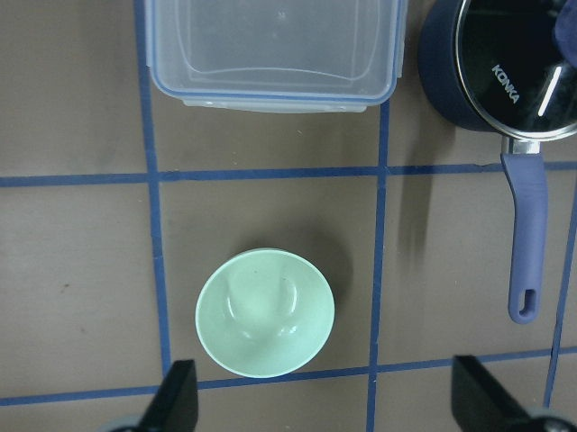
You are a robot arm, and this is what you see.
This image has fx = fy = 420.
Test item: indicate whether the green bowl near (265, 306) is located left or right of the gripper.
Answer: Left.
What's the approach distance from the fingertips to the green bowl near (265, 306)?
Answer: 29.2 centimetres.
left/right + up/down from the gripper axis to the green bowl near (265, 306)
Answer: 4.0 centimetres to the left; 7.4 centimetres down.
